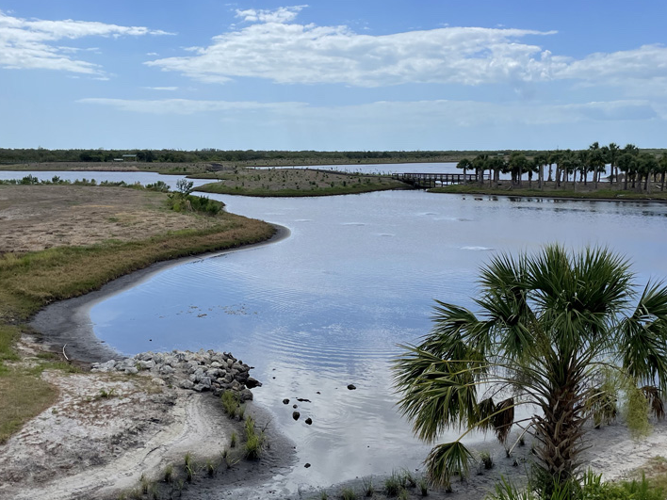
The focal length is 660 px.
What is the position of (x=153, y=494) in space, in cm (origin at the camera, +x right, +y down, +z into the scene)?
(-347, 472, 1243)

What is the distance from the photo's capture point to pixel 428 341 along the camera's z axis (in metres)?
11.0

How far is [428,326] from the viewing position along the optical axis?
25727 mm

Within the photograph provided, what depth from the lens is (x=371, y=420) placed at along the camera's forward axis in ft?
56.6

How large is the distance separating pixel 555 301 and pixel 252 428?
8506mm

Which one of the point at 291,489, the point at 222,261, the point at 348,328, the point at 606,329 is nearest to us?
the point at 606,329

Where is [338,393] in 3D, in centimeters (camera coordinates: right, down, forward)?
(15, 417, 1907)

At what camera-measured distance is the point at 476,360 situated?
410 inches

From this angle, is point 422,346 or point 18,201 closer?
point 422,346

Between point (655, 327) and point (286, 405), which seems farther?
point (286, 405)

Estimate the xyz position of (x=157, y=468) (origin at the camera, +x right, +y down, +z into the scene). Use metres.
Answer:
(-3.69, 4.59, 13.58)

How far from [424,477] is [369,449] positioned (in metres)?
2.10

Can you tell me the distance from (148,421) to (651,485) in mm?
10936

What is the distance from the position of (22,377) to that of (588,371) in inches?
577

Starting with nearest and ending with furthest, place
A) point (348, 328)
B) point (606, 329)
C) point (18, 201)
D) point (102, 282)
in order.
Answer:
point (606, 329)
point (348, 328)
point (102, 282)
point (18, 201)

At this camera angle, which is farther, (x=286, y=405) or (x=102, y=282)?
(x=102, y=282)

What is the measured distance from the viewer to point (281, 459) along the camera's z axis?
49.1ft

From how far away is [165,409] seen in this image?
54.5 ft

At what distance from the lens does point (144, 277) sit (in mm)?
37223

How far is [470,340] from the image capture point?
1055cm

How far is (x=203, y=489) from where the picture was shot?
43.1ft

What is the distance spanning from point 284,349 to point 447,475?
45.6 ft

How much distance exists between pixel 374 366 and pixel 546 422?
422 inches
